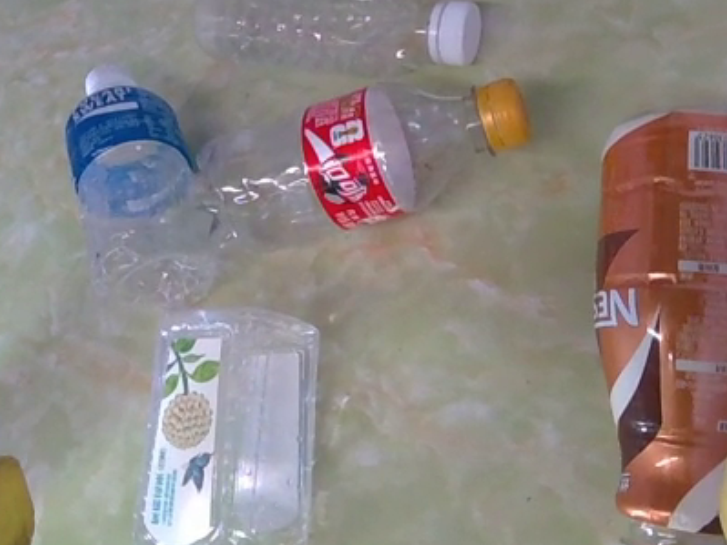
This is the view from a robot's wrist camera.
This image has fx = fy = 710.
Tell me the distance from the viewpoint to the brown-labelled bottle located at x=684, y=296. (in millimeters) 223 mm
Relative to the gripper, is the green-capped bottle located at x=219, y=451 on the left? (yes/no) yes
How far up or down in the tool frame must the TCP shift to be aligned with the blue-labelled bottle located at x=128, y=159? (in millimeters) 62 mm down
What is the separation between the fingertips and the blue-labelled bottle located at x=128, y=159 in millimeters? 311 mm
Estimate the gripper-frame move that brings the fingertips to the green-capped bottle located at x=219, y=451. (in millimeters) 55 mm to the left, 123 mm down, 133 mm forward
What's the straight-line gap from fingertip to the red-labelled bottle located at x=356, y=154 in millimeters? 218 mm
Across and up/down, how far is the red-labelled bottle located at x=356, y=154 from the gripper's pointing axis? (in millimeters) 4 mm to the left, 35 mm down
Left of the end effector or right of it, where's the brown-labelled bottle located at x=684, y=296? right
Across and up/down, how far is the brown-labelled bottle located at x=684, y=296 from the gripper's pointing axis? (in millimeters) 100 mm to the right, 47 mm down
